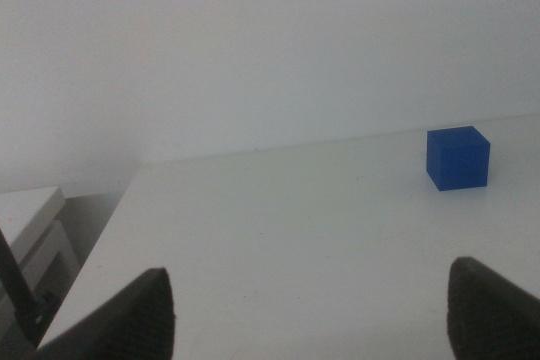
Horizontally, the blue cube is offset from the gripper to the right.
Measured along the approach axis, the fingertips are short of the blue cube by 34.9cm.
